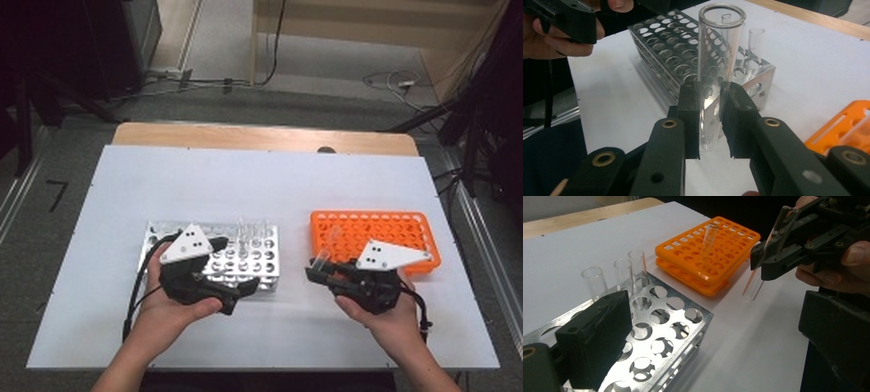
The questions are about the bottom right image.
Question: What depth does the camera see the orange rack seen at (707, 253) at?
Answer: About 0.273 m.

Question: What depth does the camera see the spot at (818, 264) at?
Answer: About 0.188 m.

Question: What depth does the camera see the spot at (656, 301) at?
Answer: About 0.182 m.

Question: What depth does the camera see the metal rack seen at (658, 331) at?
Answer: About 0.158 m.

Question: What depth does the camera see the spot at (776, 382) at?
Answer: About 0.223 m.

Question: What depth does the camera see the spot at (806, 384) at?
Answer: About 0.227 m.

